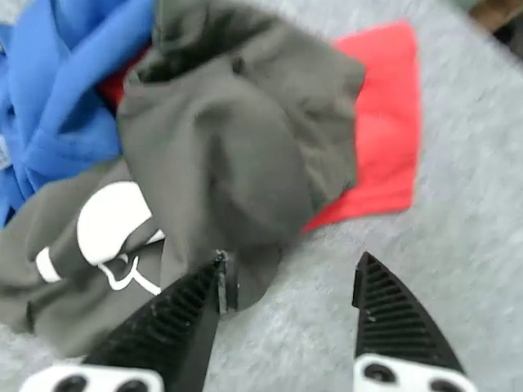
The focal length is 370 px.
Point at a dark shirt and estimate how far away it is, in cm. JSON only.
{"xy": [238, 139], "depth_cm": 14.7}
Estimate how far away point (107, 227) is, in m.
0.145
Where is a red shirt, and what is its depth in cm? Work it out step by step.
Pixel: (384, 131)
Edges: (358, 217), (389, 25)
Size in the image = √((389 - 358)² + (217 - 25)²) = 194 px
Physical size ≈ 11.7 cm
Distance from the camera = focal length · physical size / size in the image = 370 · 11.7 / 194 = 22.3 cm
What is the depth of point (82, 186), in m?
0.143
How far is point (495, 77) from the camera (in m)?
0.269
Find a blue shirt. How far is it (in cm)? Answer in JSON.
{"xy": [49, 82], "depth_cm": 15.5}
